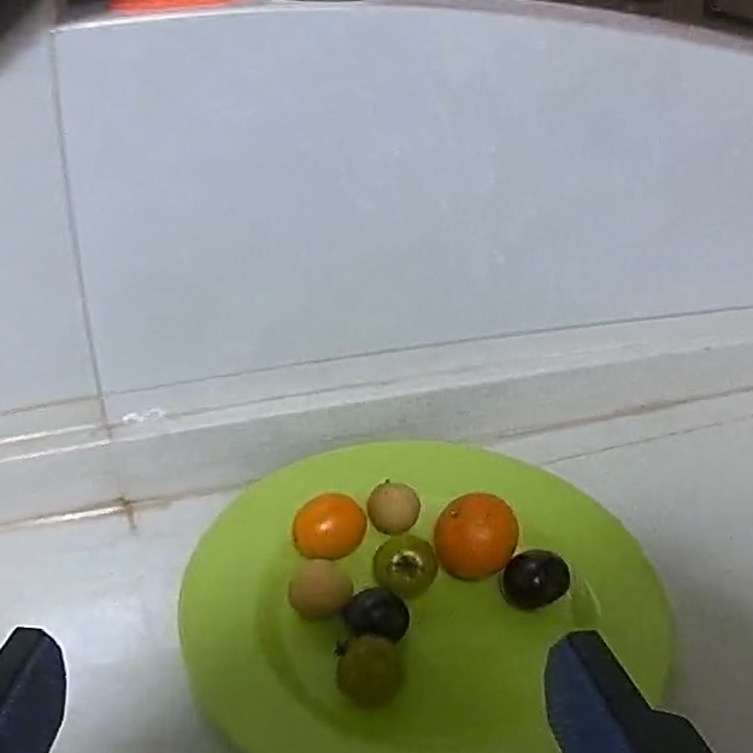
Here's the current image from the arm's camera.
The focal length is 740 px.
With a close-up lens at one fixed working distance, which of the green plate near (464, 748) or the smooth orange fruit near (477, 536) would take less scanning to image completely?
The smooth orange fruit

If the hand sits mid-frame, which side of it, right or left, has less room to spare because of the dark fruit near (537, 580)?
Right

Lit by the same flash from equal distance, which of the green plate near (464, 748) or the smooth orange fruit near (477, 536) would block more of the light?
The green plate

